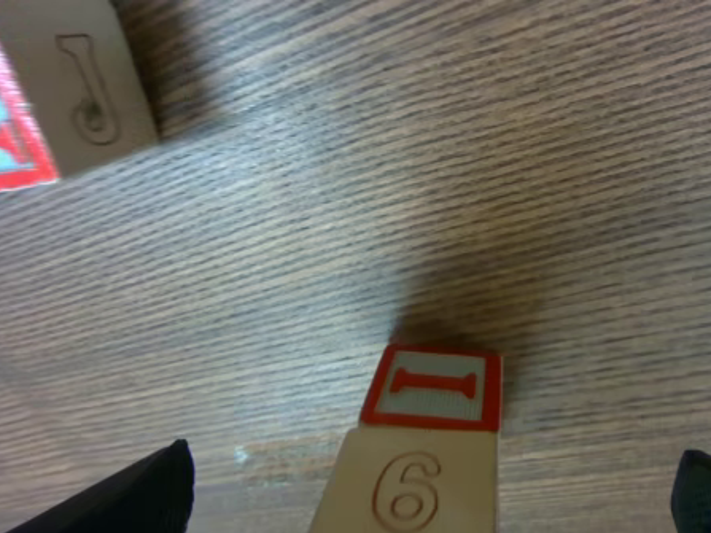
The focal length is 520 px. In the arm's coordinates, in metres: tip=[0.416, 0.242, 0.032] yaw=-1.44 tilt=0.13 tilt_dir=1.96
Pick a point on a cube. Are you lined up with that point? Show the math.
Cube: at (407, 509)
Spot straight below the gripper: (431, 474)
Offset right in the picture: about -0.003 m
Offset up in the picture: about -0.001 m
Picture right, in the arm's axes = (cos(yaw), sin(yaw)) = (cos(-1.44), sin(-1.44)) = (0.130, -0.991)
Picture up, in the arm's axes = (-sin(yaw), cos(yaw)) = (0.991, 0.130)
Move = offset right * picture right + offset up * picture up = -0.003 * (0.130, -0.991) + (-0.001) * (0.991, 0.130) = (-0.001, 0.003) m
New position = tip + move = (0.416, 0.242) + (-0.001, 0.003) = (0.415, 0.245) m
Distance to move = sqrt((-0.001)^2 + 0.003^2) = 0.003 m
Lined up (within 0.02 m)? 0.003 < 0.02, so yes
